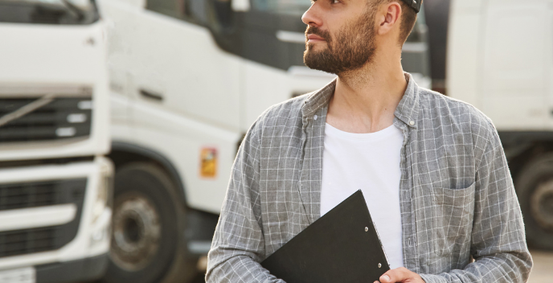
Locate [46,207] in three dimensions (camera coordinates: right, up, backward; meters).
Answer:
(-1.45, -0.42, -6.01)

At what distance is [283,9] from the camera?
23.7 feet

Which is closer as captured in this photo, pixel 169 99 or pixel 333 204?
pixel 333 204

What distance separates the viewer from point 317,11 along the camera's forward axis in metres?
2.36

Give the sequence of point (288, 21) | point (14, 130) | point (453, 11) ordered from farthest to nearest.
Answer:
1. point (453, 11)
2. point (288, 21)
3. point (14, 130)

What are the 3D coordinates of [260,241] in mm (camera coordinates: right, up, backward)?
(-41, -251, -2385)

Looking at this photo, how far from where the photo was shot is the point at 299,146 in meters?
2.35

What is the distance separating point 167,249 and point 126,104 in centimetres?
123

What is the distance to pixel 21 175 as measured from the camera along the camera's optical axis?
5845 millimetres

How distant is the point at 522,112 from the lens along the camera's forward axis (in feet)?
32.9

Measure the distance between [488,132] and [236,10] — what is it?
196 inches

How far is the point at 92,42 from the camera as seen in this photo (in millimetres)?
6142

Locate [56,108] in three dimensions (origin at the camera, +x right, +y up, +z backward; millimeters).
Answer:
(-1385, 206, -6012)

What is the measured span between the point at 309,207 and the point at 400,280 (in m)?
0.31

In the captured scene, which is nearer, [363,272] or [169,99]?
[363,272]

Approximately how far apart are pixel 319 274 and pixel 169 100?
214 inches

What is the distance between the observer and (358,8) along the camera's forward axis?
2.35m

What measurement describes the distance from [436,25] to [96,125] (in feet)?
23.4

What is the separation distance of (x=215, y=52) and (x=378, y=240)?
528cm

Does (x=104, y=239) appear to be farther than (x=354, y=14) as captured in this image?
Yes

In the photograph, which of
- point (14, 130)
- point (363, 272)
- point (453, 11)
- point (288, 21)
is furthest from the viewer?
point (453, 11)

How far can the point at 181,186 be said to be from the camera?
24.8 feet

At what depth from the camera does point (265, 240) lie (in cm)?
239
